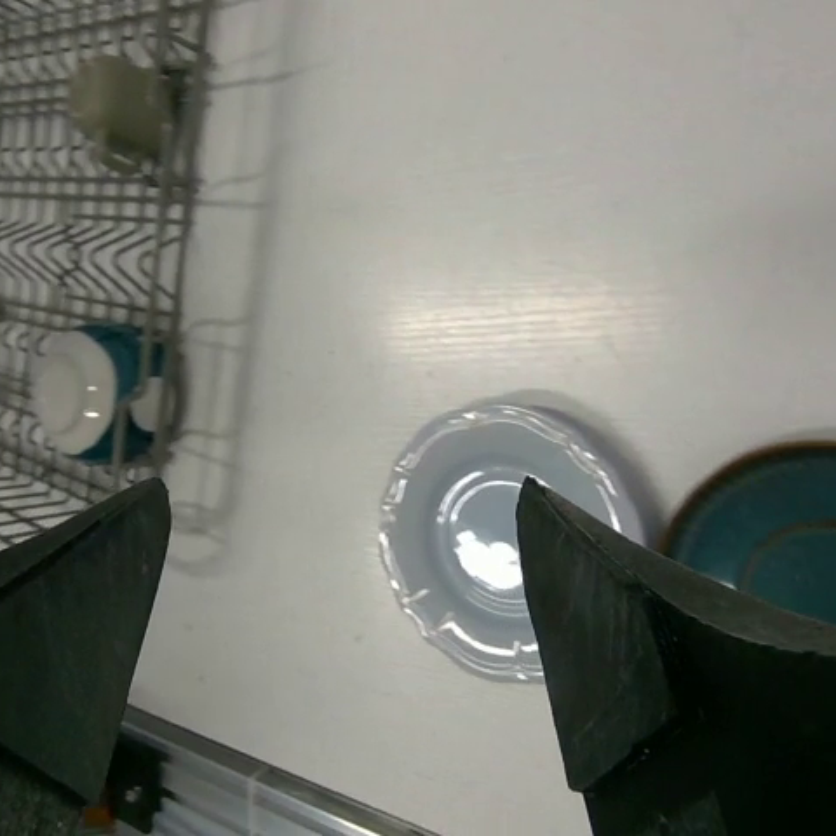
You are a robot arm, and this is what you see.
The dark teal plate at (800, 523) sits 25 centimetres from the gripper's fingertips.
